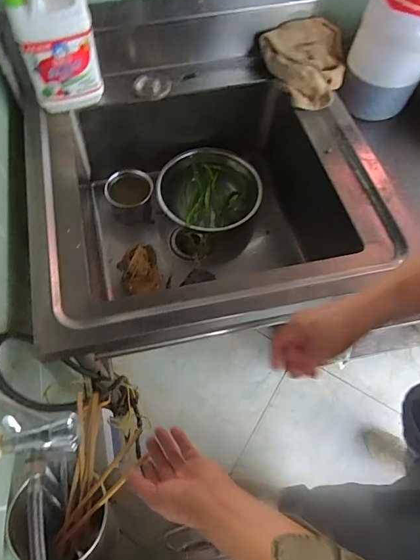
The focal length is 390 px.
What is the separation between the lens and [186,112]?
0.976 meters

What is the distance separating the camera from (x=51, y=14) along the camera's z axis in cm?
70.1

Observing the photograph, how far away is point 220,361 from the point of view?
1.436m

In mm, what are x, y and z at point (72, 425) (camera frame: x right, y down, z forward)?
(-146, 154, 393)

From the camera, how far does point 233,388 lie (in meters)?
1.428

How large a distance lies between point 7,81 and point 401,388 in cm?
145.1

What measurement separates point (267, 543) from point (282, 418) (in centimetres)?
105.3

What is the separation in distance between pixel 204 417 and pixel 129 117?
1019mm

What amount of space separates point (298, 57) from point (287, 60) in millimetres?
24

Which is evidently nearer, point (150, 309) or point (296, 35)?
point (150, 309)

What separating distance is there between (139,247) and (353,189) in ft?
1.623

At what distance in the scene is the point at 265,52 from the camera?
0.921 meters

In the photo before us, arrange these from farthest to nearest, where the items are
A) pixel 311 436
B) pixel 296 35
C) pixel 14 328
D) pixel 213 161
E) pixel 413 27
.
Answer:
pixel 311 436
pixel 213 161
pixel 296 35
pixel 413 27
pixel 14 328

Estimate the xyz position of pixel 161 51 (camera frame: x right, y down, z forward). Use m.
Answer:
(-0.120, -0.530, 0.926)

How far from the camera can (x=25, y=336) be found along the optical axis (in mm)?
665

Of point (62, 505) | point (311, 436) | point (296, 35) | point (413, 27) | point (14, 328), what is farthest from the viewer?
point (311, 436)

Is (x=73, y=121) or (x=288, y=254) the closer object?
(x=73, y=121)

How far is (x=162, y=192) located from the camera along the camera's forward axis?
1024 millimetres

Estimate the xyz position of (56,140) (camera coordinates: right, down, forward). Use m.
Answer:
(-0.360, -0.322, 0.889)

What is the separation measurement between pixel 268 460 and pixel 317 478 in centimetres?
16.0

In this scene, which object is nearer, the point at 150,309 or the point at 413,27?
the point at 150,309

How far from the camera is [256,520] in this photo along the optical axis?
1.312 feet

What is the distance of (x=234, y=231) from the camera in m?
1.063
